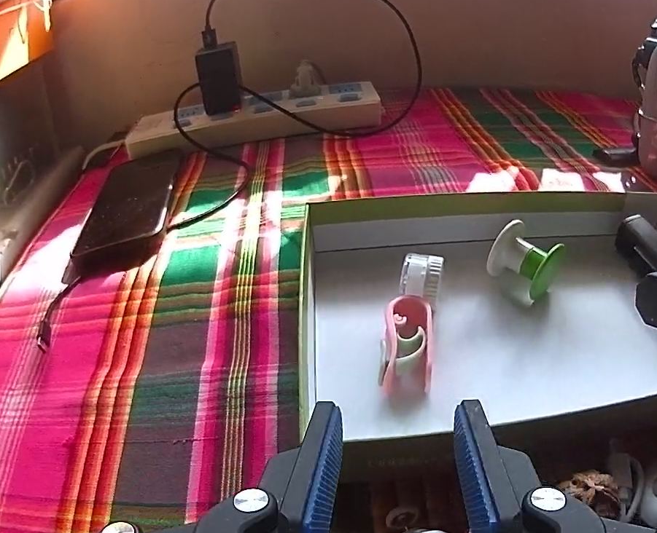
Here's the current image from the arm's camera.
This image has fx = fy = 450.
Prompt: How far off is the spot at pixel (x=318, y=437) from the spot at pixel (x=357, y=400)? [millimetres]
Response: 91 millimetres

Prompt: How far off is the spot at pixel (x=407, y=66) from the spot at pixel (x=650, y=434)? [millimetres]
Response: 475 millimetres

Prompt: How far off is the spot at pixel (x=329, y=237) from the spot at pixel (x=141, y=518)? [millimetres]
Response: 179 millimetres

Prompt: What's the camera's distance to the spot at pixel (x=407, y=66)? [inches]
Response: 19.7 inches

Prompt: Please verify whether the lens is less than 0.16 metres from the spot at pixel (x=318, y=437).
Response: Yes

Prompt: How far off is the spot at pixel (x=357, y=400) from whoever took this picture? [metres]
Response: 0.187 metres

